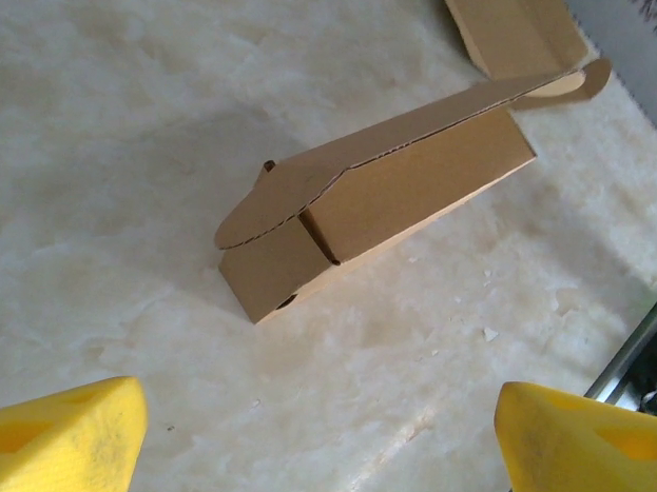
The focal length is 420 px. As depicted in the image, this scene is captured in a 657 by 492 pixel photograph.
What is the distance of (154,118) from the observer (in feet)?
1.05

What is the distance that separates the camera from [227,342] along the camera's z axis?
0.944 feet

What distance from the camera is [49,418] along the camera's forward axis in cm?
7.0

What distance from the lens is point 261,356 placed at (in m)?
0.29

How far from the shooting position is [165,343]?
27.2 cm

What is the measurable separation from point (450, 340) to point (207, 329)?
0.666 feet

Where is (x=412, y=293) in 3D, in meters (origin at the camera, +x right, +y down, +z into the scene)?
(0.072, 0.041, 0.358)

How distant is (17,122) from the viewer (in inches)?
11.10

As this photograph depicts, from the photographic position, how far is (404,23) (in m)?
0.47

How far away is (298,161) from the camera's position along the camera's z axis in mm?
182

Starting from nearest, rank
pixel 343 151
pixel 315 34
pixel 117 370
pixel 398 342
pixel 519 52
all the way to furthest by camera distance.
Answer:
pixel 343 151, pixel 117 370, pixel 398 342, pixel 315 34, pixel 519 52

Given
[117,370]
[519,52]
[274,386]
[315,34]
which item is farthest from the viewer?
[519,52]

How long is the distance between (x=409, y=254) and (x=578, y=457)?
0.30m

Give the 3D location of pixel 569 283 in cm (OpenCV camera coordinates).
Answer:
(25.0, 4.0, 43.3)

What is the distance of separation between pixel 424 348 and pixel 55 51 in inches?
14.64

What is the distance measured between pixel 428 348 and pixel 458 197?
180 mm

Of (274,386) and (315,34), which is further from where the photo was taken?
(315,34)

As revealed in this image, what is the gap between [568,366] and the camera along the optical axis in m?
0.40

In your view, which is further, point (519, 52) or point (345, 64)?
point (519, 52)

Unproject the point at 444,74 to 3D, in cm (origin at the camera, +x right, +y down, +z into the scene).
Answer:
(13.0, -19.2, 46.6)

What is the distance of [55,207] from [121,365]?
116 mm

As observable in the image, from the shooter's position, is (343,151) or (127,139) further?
(127,139)

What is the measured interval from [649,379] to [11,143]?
0.60 m
